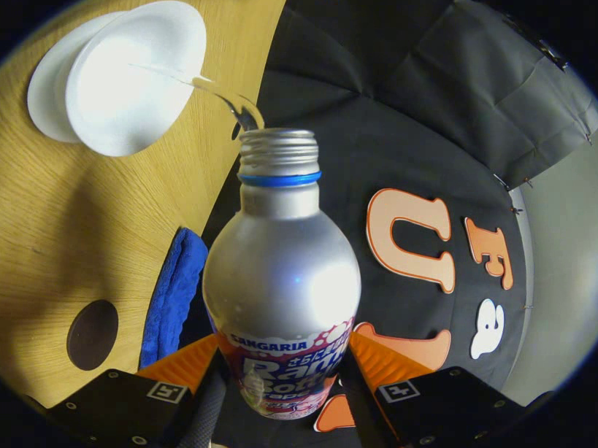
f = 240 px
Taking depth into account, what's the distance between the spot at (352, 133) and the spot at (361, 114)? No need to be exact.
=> Just about 121 mm.
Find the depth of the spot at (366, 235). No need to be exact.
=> It's about 530 mm away.
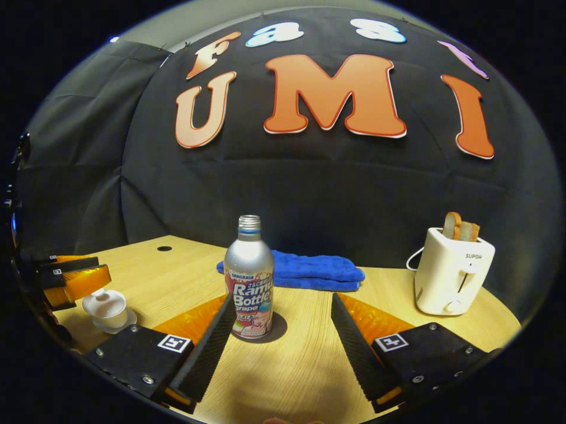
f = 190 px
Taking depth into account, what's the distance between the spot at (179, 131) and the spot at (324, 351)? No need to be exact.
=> Just about 789 mm.
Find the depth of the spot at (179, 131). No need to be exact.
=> It's about 560 mm away.
